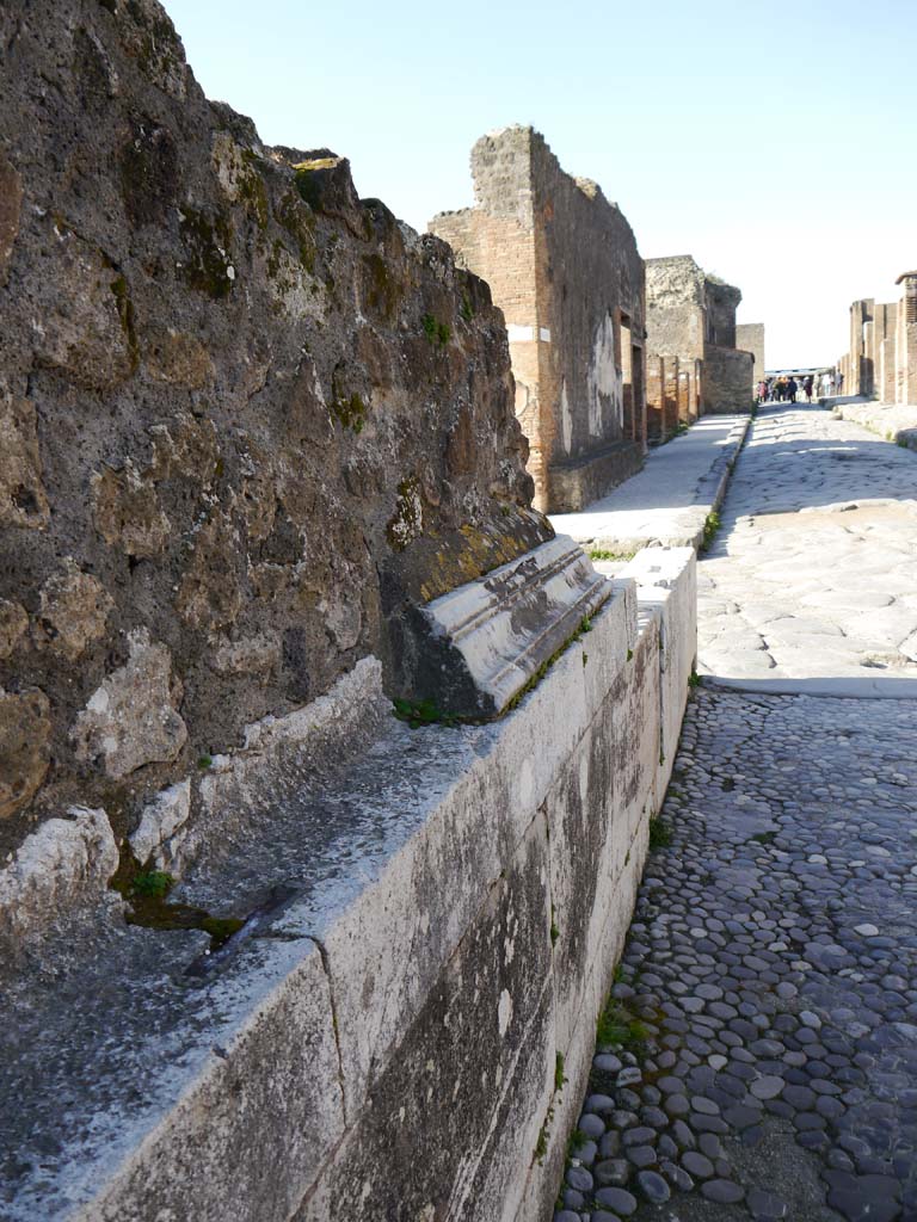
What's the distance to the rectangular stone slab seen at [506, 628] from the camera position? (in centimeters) 278
